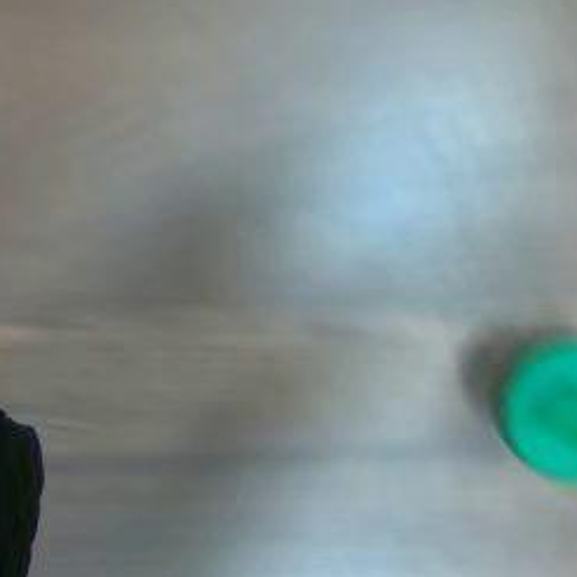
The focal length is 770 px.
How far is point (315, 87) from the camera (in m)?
0.437
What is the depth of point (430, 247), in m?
0.438
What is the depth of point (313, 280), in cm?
42.8
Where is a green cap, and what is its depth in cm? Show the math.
Pixel: (571, 395)
Endpoints: (569, 338), (569, 482)
Apparent size = 482 - 338 = 144 px
True size ≈ 6.6 cm
Distance from the camera = focal length × true size / apparent size = 770 × 6.6 / 144 = 35.3 cm
